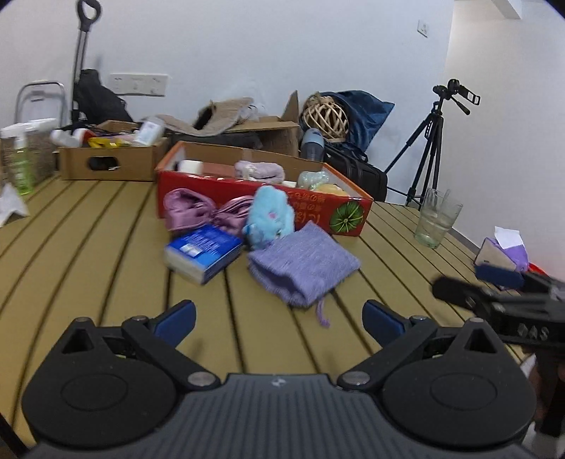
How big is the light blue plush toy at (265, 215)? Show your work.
Physical span ≈ 5.6 cm
Opposite edges: (254, 196), (278, 238)
Span in pixels = √((278 − 254)² + (238 − 196)²) = 48 px
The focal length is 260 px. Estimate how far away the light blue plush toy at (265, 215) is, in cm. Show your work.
Depth = focal length × physical span ÷ span in pixels = 260 × 5.6 ÷ 48 = 30.3 cm
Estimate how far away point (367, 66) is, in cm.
100.8
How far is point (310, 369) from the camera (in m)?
0.193
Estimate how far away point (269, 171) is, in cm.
52.1
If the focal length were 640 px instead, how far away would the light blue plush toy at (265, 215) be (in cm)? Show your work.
Depth = focal length × physical span ÷ span in pixels = 640 × 5.6 ÷ 48 = 74.7 cm
